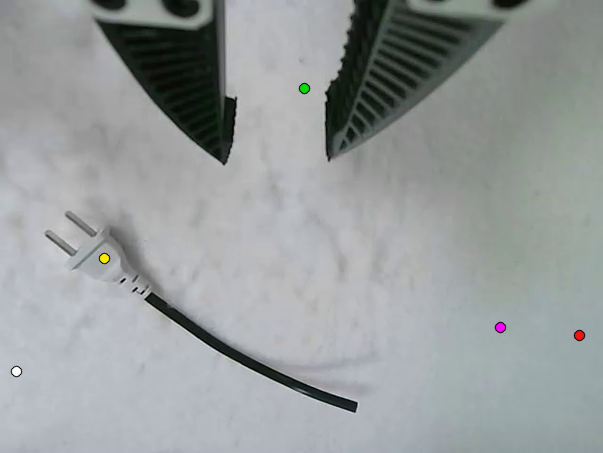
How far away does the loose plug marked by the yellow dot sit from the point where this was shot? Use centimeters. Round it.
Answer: 19cm
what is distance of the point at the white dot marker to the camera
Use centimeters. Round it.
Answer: 22cm
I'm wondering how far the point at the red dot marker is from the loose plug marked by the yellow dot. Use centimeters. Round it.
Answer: 27cm
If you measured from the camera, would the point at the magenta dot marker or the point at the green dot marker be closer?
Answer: The point at the green dot marker
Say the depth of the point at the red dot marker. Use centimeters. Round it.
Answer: 26cm
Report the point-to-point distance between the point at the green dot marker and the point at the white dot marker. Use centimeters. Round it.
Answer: 20cm
